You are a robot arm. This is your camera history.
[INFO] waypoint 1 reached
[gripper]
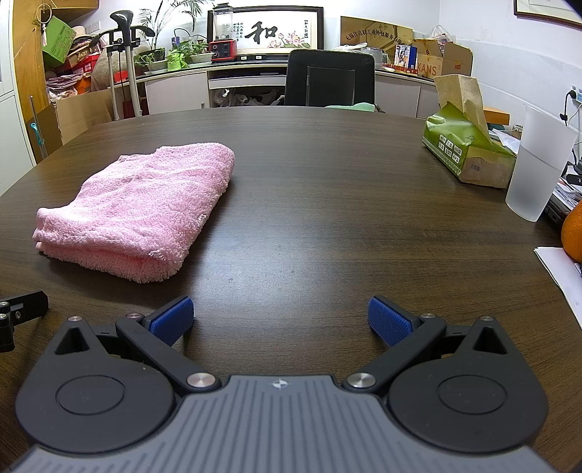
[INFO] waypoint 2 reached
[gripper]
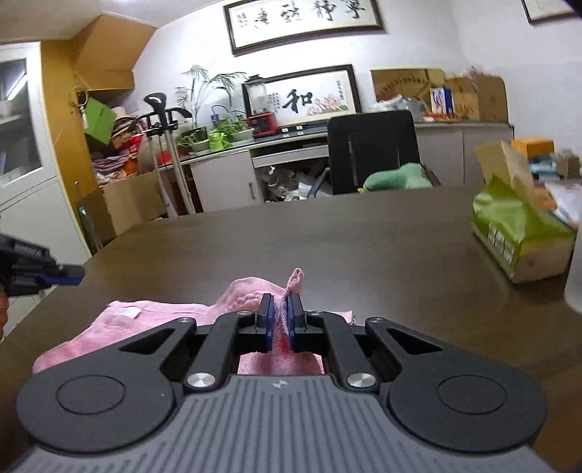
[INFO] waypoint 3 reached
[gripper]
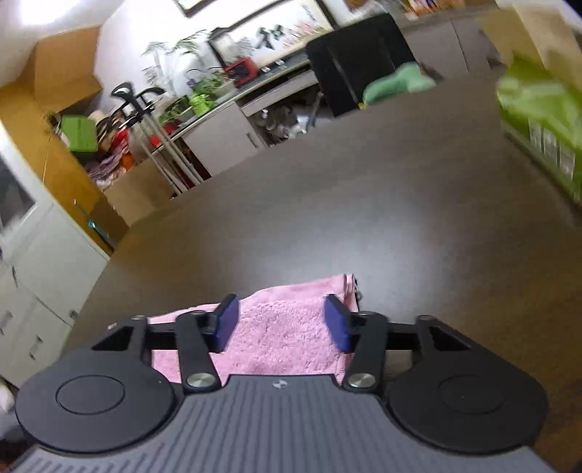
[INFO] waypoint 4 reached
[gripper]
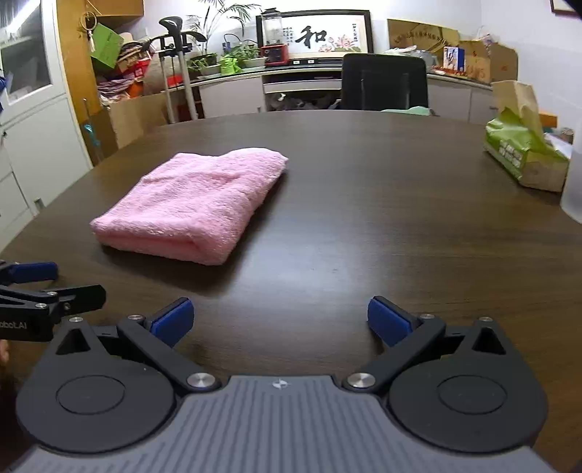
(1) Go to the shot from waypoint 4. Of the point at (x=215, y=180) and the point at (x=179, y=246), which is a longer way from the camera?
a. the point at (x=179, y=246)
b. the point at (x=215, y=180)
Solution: b.
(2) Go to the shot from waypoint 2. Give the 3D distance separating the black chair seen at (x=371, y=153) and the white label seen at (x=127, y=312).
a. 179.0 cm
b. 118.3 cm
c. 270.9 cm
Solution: b.
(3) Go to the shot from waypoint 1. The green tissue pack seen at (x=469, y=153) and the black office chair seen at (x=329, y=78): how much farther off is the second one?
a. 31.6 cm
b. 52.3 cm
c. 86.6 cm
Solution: c.
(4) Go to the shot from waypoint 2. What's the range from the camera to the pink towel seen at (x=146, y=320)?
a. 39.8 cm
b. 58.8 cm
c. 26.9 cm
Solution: c.
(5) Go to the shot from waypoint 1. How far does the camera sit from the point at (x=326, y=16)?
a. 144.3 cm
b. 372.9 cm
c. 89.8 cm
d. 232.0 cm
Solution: a.
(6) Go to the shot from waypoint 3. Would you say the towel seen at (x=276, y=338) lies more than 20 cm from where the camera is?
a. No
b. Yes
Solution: a.
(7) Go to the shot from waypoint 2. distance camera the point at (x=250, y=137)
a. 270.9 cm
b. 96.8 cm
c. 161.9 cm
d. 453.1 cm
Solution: c.
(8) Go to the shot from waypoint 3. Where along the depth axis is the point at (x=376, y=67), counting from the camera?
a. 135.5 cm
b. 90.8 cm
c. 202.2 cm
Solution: b.
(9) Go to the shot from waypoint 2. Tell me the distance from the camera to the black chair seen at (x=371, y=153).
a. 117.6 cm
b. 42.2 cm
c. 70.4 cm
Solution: a.
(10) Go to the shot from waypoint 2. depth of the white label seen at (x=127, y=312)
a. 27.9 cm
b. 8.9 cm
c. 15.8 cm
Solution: a.
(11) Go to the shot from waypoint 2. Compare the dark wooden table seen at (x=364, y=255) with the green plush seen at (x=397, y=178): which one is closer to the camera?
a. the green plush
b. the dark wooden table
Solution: b.
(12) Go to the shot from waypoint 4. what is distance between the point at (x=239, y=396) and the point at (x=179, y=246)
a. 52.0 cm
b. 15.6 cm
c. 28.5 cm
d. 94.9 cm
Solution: b.
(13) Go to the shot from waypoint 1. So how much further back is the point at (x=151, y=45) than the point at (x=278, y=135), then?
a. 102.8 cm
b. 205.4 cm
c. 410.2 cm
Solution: a.
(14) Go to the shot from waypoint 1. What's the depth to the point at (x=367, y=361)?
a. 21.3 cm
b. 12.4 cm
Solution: b.
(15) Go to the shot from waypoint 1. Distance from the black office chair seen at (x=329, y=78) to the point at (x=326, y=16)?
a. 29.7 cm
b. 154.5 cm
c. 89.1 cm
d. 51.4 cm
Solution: c.
